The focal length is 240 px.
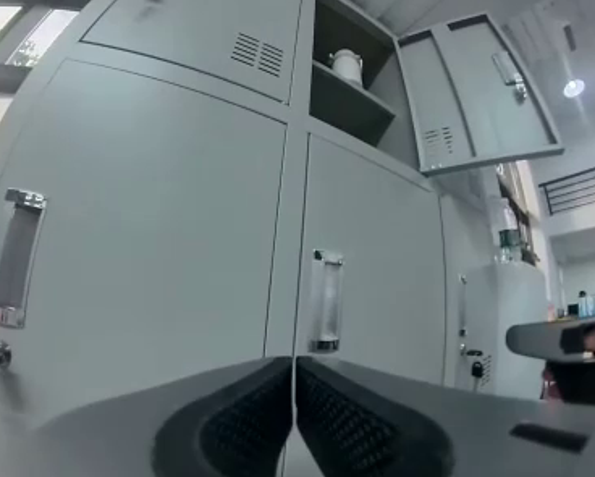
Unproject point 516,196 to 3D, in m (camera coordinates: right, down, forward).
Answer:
(3.887, -0.731, 3.498)

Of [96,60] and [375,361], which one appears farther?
[375,361]

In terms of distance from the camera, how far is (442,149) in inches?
16.13

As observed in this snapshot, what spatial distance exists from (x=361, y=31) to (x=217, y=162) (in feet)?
1.931

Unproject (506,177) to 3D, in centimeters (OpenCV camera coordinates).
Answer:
(358.1, -103.6, 340.5)

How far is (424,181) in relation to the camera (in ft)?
1.330

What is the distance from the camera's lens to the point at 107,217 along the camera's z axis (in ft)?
0.544

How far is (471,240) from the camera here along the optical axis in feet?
1.507

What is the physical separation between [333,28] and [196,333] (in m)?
0.712

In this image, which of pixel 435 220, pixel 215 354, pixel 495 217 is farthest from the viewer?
pixel 495 217

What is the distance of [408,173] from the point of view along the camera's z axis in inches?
15.06

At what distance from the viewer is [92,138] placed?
0.166 metres

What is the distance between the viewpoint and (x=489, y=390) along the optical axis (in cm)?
43.9

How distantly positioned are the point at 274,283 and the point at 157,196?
13.1 cm

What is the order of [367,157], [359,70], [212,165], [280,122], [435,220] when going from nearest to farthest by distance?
[212,165] → [280,122] → [367,157] → [435,220] → [359,70]

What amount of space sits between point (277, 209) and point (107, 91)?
0.209 meters

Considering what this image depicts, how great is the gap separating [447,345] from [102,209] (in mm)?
491

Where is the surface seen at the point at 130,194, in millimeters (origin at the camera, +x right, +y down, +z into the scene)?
(-139, -36, 178)

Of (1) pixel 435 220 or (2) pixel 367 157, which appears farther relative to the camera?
(1) pixel 435 220

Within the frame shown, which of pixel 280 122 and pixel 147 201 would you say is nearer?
pixel 147 201

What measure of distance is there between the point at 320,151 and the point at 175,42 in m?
0.221

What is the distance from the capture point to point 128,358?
15.4 centimetres

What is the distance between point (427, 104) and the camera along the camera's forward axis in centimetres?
44.4
